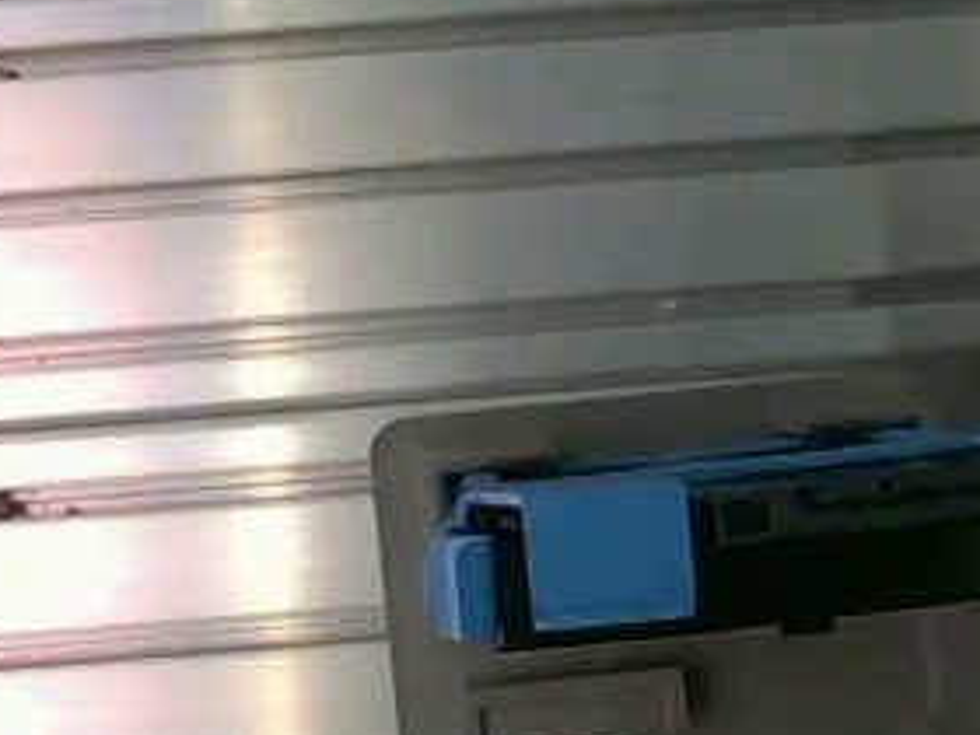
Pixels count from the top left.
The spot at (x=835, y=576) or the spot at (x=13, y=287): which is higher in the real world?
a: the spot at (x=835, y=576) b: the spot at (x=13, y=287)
a

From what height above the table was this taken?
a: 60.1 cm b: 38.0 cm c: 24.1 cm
b

